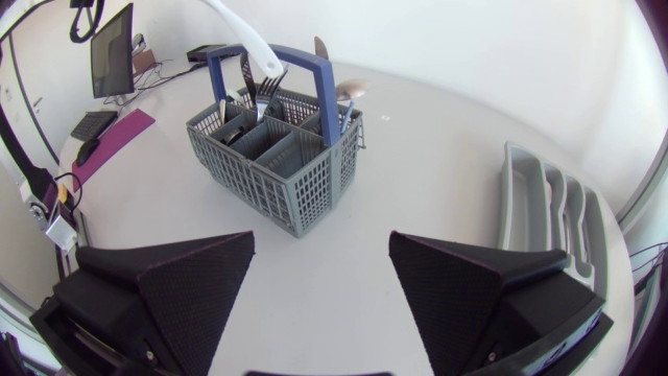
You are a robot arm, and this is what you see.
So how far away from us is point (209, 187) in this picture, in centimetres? Somewhere near 37.7 centimetres.
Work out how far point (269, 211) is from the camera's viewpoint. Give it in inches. It's 11.5 inches away.
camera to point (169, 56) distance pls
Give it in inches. Around 56.5 inches.
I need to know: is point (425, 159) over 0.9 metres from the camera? Nope.
